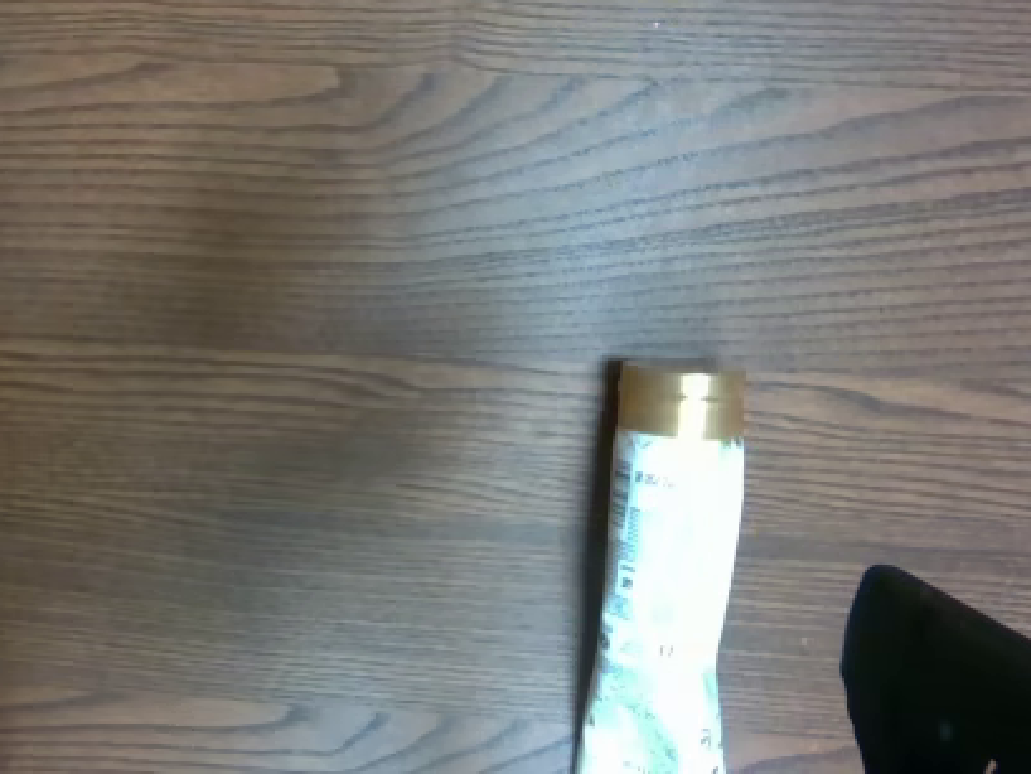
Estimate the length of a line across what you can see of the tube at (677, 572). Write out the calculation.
Real size ~ 4.5 cm
Endpoints: (608, 568), (728, 576)
Size in pixels = sqrt((728 - 608)**2 + (576 - 568)**2) = 120 px
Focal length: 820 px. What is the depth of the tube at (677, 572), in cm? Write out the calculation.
Distance from the camera = focal length * real size / size in pixels = 820 * 4.5 / 120 = 30.8 cm
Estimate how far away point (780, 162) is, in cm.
35.0
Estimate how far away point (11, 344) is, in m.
0.370
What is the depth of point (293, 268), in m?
0.362
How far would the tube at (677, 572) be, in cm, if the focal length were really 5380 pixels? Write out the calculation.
Distance from the camera = focal length * real size / size in pixels = 5380 * 4.5 / 120 = 201.8 cm
